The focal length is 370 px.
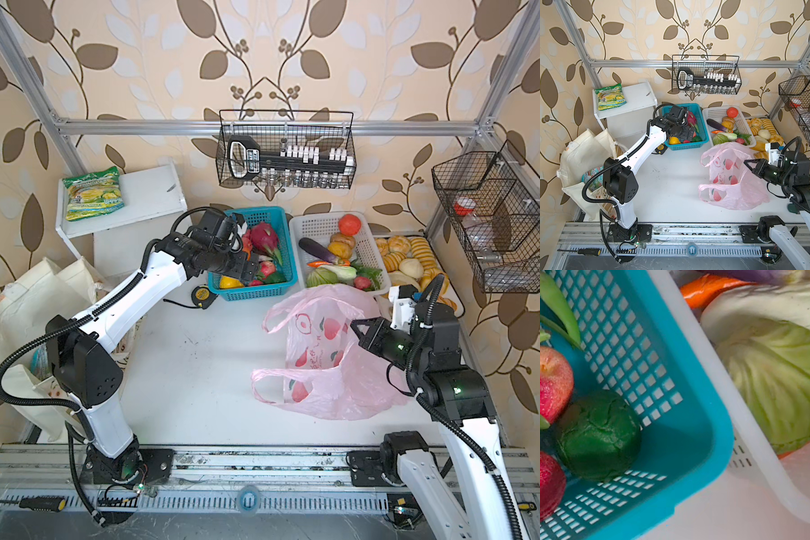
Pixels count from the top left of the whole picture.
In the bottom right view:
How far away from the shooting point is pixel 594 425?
0.258m

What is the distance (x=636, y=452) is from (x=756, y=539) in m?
0.150

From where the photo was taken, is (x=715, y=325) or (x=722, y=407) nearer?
(x=722, y=407)

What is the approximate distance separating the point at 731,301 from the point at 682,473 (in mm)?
174

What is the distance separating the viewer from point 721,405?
25.7 centimetres

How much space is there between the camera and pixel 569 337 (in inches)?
12.07

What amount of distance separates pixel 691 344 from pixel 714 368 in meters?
0.021

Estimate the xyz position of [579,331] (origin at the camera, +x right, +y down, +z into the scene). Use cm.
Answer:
(-8.2, -6.0, 31.4)

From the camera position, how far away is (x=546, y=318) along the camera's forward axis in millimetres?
294

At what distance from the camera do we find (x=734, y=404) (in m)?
0.262

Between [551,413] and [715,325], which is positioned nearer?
[551,413]

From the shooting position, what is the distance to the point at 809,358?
307 millimetres

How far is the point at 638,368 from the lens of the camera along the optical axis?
0.920 ft

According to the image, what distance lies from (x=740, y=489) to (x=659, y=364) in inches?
6.13

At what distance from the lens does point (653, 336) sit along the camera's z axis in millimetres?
262

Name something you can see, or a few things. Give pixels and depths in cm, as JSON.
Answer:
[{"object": "cabbage", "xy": [783, 379], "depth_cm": 29.8}]

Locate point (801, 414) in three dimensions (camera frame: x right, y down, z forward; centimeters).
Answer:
(8.1, 0.9, 30.0)

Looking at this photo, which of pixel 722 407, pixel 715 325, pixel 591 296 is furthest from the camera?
pixel 715 325
